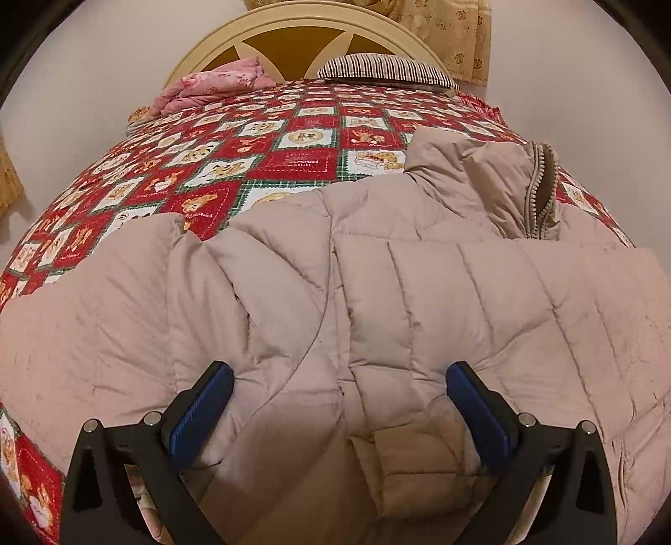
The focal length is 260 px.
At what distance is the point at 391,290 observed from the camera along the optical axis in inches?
4.53

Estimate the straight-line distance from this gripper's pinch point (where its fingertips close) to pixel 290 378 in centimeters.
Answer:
3.9

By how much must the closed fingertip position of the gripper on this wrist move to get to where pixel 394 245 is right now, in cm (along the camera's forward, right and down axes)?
(0.4, 3.0, -5.7)

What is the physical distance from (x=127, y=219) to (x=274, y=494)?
294 millimetres

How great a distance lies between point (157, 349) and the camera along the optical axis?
0.290 ft

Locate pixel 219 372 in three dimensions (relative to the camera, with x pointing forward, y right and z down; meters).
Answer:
(0.087, -0.044, 0.032)

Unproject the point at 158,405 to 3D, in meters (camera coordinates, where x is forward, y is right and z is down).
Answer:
(0.077, -0.072, 0.047)

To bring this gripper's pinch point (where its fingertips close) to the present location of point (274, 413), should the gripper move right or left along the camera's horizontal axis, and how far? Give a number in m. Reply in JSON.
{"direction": "left", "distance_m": 0.023}

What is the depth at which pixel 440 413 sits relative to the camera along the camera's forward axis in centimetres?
8.5

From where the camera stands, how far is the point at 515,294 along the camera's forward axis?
12.1 cm

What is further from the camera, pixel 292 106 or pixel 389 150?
pixel 292 106

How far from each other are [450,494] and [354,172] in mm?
258

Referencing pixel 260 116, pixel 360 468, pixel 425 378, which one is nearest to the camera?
pixel 360 468

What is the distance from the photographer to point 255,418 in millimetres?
84

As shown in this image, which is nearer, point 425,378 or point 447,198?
point 425,378

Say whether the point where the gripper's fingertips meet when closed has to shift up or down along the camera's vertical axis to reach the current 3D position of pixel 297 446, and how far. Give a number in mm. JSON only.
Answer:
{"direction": "down", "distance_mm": 21}

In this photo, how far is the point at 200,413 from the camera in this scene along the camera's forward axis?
0.070 meters

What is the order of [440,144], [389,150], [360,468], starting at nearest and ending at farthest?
[360,468] < [440,144] < [389,150]

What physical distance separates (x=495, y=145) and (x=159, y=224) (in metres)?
0.242

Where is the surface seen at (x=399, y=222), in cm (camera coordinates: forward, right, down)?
(15.1, 3.8, -4.0)

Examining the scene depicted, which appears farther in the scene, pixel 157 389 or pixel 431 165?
pixel 431 165

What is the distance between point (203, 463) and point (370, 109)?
1.975 feet

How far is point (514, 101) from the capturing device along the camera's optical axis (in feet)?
3.419

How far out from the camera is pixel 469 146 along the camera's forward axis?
174 mm

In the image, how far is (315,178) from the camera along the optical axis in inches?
9.08

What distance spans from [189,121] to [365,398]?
2.626 feet

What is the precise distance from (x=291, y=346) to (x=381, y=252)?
0.214ft
